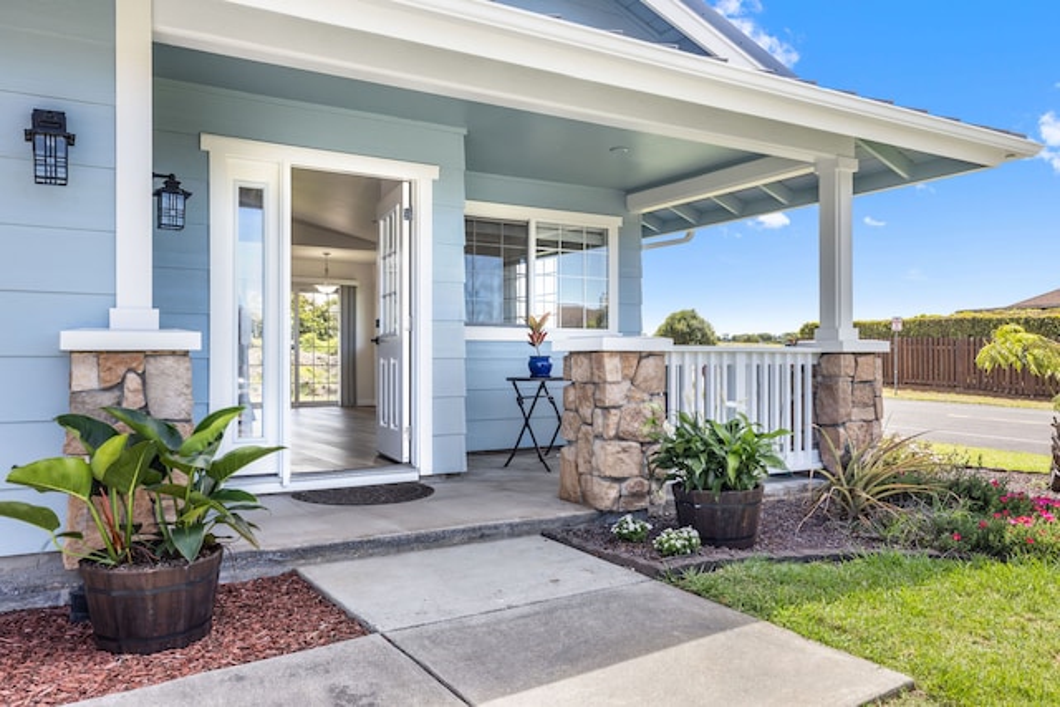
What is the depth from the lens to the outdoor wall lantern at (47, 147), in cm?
285.4
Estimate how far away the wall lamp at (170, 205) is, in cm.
414.5
